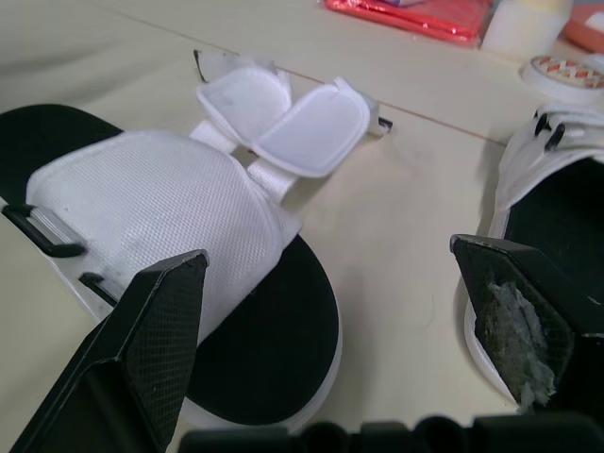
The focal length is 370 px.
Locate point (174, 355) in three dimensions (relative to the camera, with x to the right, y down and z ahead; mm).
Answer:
(-27, 27, 76)

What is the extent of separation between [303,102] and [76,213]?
5.15 inches

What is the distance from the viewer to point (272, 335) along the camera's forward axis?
14.7cm

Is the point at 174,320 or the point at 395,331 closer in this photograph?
the point at 174,320

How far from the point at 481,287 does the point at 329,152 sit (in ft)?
0.399

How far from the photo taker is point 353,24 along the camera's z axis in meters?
0.470

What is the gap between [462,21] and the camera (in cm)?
47.7

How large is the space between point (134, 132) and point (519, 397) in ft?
0.584

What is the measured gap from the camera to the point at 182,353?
8.1 cm

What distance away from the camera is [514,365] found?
0.072 m

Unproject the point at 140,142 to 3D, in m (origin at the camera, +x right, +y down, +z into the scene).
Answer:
(-0.076, -0.039, 0.169)

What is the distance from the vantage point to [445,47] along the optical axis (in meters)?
0.457

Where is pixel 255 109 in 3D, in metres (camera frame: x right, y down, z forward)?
(-0.030, -0.072, 0.223)

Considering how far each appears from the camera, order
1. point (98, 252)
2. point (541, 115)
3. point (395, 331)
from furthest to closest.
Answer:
point (541, 115), point (395, 331), point (98, 252)

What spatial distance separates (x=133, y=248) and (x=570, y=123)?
24.8 centimetres

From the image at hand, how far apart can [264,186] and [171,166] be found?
0.044m

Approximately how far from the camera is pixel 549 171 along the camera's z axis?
0.644ft

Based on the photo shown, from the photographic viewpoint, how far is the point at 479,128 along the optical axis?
0.324 m

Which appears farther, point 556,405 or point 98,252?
point 98,252

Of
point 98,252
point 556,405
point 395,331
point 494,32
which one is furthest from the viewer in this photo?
point 494,32

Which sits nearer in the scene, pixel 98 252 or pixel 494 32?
pixel 98 252

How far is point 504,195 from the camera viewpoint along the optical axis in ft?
0.760

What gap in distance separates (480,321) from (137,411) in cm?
7.5
